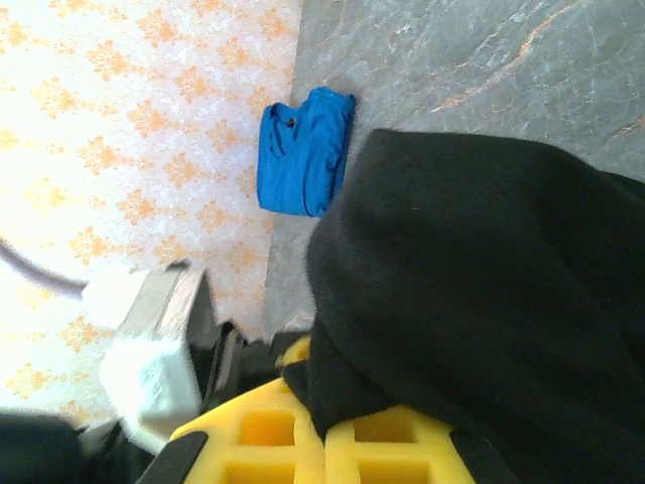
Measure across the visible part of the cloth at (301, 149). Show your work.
Actual span ≈ 17.6 cm
Opposite edges: (291, 214), (312, 91)
Span in the image = √((312 − 291)² + (214 − 91)²) = 125 px
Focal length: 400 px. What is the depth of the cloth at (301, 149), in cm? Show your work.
Depth = focal length × actual span / span in the image = 400 × 17.6 / 125 = 56.3 cm
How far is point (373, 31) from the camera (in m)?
0.48
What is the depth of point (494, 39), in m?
0.33
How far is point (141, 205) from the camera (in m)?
0.64
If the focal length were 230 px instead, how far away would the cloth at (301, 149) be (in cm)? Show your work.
Depth = focal length × actual span / span in the image = 230 × 17.6 / 125 = 32.4 cm
